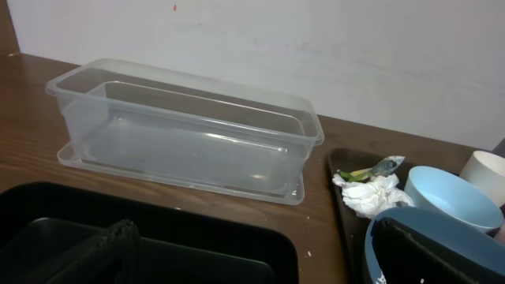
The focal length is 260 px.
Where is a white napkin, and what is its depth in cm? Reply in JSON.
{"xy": [371, 197], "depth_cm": 34.8}
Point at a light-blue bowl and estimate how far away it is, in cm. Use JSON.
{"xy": [443, 193], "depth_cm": 39.7}
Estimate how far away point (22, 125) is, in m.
0.376
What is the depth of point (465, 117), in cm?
60.3
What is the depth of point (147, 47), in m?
0.570
